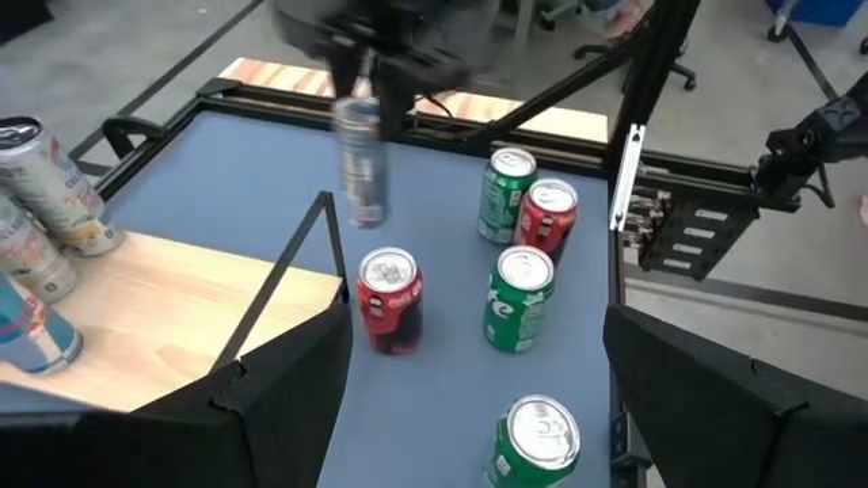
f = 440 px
After the green can at (537, 442) and the red can at (389, 275) trade places, the green can at (537, 442) ends up on which side of where it started in the image, left or right?
1) left
2) right

1

From the camera's angle, does the green can at (537, 442) head right if it's pushed at the red can at (389, 275)?
1) no
2) yes

1

